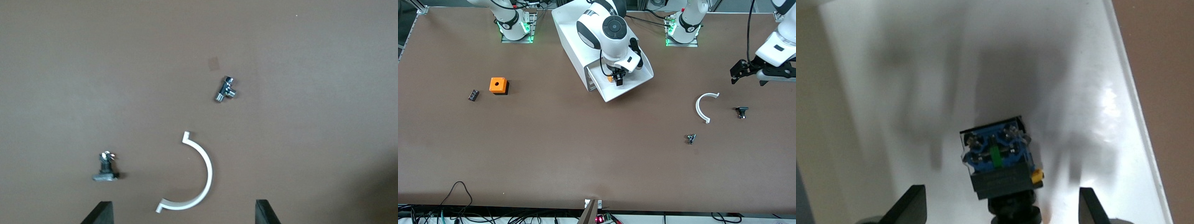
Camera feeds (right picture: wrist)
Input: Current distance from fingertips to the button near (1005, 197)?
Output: 0.3 in.
